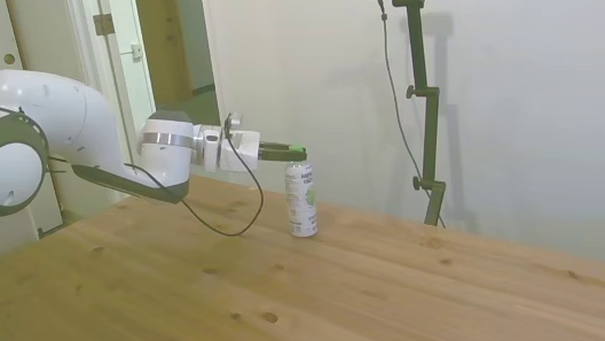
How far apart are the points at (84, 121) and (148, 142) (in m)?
0.19
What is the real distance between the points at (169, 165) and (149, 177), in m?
0.04
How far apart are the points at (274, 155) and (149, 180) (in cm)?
26.6
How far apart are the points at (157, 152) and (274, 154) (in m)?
0.24
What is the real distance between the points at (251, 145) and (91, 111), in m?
0.35
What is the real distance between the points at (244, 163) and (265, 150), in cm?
7.7
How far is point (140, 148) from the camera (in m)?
0.94
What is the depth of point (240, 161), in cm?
86.6
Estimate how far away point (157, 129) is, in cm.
84.0
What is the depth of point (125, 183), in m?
0.76
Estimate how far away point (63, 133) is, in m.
0.65
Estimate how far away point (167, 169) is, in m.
0.83
